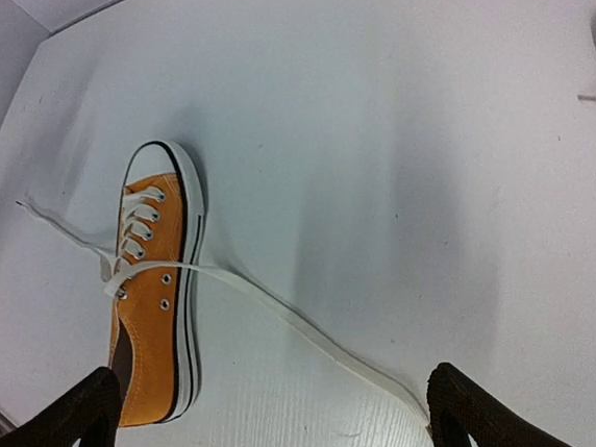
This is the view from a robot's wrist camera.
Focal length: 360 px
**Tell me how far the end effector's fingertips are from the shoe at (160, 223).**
206 mm

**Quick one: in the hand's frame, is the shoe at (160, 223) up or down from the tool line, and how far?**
down: 45 mm

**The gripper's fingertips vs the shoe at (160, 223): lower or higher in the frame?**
lower

